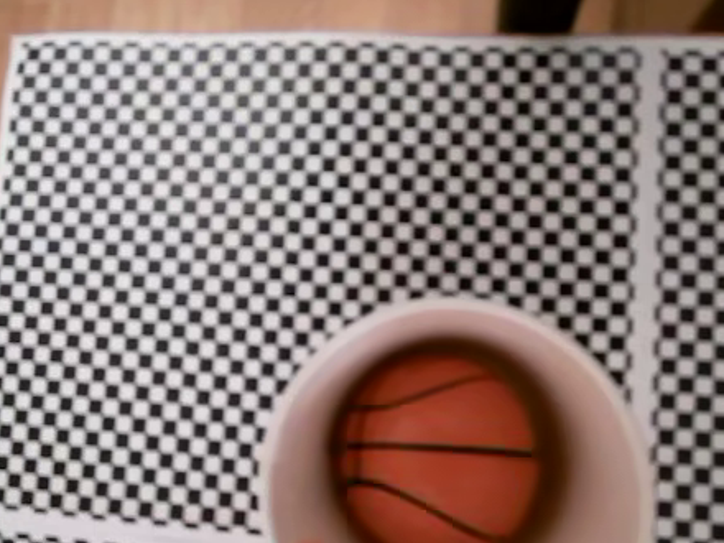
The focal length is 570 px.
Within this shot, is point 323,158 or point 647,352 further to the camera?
point 323,158

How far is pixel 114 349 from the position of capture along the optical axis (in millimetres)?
261

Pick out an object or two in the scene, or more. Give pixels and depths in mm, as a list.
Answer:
- cup (598, 537): 151 mm
- basketball (438, 456): 227 mm

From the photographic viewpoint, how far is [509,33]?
0.849 feet

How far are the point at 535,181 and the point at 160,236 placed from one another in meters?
0.167

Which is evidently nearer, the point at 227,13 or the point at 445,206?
the point at 445,206

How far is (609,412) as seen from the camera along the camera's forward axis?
0.138 meters

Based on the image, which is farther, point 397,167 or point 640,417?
point 397,167

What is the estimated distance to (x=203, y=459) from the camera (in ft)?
0.816

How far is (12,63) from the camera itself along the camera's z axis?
0.288 metres

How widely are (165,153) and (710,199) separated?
0.775 feet

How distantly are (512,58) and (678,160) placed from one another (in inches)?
3.24

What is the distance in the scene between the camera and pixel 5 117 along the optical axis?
0.285 m

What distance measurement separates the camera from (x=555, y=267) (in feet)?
0.765

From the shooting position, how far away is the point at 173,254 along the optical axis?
26.2 cm

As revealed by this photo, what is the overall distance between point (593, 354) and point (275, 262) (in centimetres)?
14.0

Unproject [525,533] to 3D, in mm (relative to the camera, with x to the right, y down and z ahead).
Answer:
(60, 96, 204)

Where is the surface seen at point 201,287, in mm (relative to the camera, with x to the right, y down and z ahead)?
(-71, 7, 258)
